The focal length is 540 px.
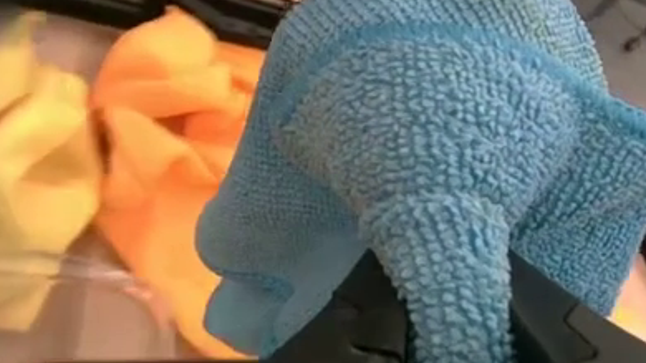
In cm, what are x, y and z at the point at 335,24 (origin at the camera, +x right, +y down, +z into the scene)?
(0.3, -3.1, 10.3)

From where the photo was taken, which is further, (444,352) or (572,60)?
(572,60)

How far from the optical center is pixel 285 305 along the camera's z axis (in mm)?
143

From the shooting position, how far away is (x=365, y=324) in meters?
0.067

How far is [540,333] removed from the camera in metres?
0.063

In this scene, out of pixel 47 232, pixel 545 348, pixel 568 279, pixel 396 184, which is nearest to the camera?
pixel 545 348

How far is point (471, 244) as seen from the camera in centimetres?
7.8

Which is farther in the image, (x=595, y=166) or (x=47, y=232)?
(x=47, y=232)

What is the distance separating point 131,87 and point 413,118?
0.300 metres

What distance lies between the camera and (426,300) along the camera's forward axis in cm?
7.4

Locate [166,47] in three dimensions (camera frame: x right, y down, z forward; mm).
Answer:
(-105, -91, 377)

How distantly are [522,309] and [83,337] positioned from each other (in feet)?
0.918

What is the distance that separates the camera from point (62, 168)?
0.922 ft

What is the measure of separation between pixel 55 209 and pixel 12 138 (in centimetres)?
3.7

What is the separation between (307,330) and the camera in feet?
0.220

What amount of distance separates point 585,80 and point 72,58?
0.397m

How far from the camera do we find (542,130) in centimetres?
9.1

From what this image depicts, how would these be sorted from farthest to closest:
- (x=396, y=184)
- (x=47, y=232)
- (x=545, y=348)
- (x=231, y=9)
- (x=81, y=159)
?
(x=231, y=9) → (x=81, y=159) → (x=47, y=232) → (x=396, y=184) → (x=545, y=348)

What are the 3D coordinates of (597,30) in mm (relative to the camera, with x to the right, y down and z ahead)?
(1857, -1021, 3373)

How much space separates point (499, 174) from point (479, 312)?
2.5 cm

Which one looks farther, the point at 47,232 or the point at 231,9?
the point at 231,9

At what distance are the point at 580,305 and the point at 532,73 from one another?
44 mm

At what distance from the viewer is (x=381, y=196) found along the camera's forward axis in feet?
0.289
